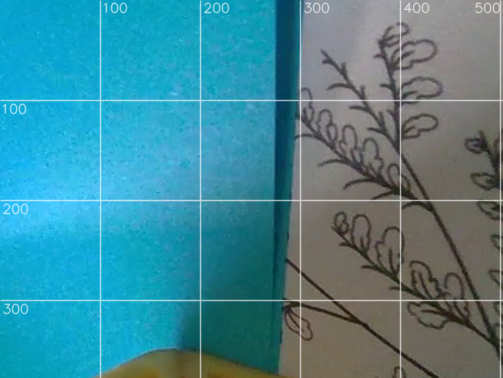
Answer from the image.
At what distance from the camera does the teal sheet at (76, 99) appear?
approximately 8.2 cm
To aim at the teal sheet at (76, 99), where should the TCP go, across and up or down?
left 1.6 cm and up 4.4 cm
